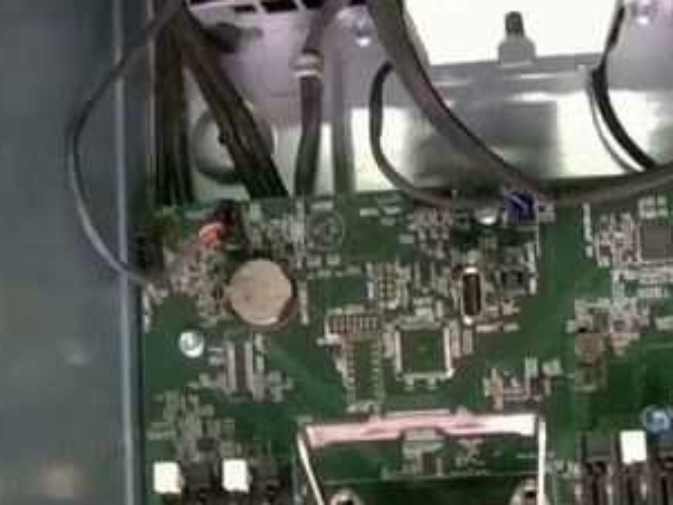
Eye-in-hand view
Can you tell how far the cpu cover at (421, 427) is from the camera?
25.8 centimetres

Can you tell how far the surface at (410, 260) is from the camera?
27.6 centimetres

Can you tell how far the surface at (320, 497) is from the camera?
26.8 centimetres

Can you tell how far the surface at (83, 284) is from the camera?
25.7 centimetres

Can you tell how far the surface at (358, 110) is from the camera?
30.0 centimetres

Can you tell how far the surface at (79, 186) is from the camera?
25.2 centimetres

